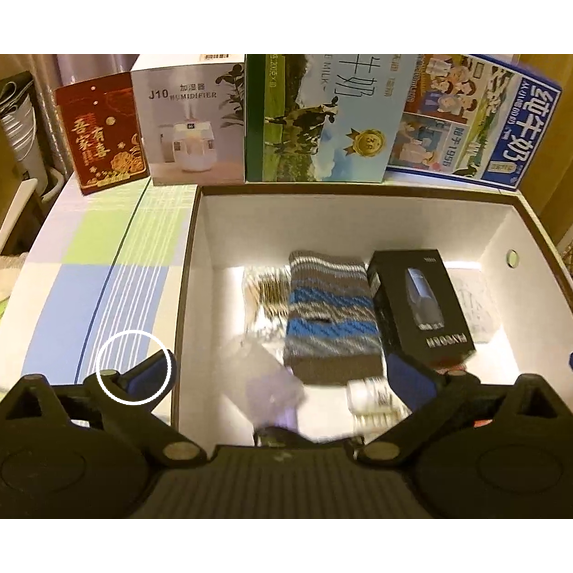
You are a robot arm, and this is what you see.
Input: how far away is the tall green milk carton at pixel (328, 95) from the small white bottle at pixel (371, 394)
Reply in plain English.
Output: A string stretched from the small white bottle at pixel (371, 394) to the tall green milk carton at pixel (328, 95) would measure 13.1 inches.
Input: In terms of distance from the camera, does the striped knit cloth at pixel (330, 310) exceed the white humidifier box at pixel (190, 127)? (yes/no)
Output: no
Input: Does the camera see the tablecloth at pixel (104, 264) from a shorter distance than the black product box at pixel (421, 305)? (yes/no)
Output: no
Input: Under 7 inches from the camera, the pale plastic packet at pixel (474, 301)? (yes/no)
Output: no
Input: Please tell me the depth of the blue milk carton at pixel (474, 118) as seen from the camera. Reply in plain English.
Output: From where the picture was taken, the blue milk carton at pixel (474, 118) is about 16.2 inches away.
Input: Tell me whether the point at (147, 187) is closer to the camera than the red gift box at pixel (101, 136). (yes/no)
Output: no
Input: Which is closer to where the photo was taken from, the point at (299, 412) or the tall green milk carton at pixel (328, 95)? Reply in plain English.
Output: Out of the point at (299, 412) and the tall green milk carton at pixel (328, 95), closest to the camera is the point at (299, 412).
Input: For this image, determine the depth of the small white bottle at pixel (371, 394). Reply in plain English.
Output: From where the picture was taken, the small white bottle at pixel (371, 394) is about 11.6 inches away.
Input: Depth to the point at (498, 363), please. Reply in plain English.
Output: The point at (498, 363) appears at a camera distance of 12.7 inches.
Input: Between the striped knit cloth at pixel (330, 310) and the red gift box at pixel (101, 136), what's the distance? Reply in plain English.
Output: Between the striped knit cloth at pixel (330, 310) and the red gift box at pixel (101, 136), the distance is 14.3 inches.
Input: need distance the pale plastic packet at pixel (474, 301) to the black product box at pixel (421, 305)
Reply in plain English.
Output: The actual distance between the pale plastic packet at pixel (474, 301) and the black product box at pixel (421, 305) is close to 3.5 inches.
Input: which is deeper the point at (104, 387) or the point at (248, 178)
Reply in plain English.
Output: Seen from the camera, of the point at (104, 387) and the point at (248, 178) the further one is the point at (248, 178).
